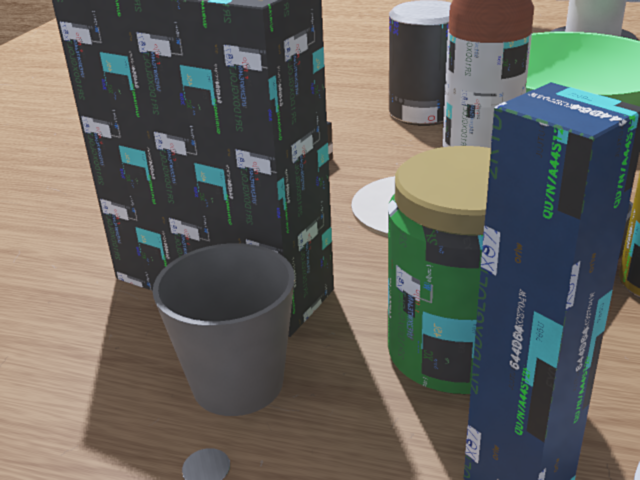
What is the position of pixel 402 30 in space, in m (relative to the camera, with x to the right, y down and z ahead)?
(0.080, -0.203, 0.725)

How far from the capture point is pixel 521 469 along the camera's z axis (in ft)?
1.139

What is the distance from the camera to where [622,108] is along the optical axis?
271mm

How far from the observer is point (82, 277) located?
0.562 meters

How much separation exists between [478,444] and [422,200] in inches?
4.87

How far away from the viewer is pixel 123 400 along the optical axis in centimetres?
44.8

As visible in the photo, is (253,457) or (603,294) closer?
(603,294)

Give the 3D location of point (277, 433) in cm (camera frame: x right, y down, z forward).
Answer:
(-2.4, 10.8, 42.0)

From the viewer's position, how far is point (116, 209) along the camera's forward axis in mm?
517

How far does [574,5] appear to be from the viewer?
2.804 ft

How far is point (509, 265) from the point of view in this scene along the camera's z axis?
304 millimetres

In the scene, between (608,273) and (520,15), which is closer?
(608,273)

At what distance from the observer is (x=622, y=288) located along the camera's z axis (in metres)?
0.520

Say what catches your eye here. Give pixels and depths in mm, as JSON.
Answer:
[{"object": "can", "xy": [418, 62], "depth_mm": 733}]

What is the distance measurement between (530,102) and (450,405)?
212 mm

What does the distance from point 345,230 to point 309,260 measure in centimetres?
11.9

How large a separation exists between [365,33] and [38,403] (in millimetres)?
753

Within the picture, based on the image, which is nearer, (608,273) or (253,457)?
(608,273)
